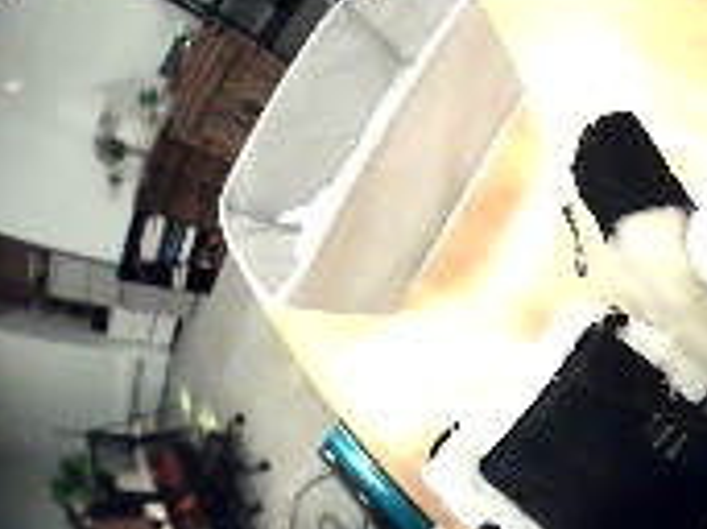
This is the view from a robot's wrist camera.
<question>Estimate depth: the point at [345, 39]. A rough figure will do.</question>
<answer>37 centimetres.</answer>
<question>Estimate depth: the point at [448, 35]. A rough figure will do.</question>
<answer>20 centimetres.</answer>
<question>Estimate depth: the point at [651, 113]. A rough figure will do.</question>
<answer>19 centimetres.</answer>
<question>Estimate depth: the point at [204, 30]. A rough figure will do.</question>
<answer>160 centimetres.</answer>
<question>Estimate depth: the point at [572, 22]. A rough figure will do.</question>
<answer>25 centimetres.</answer>
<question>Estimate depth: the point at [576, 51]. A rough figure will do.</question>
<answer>25 centimetres.</answer>
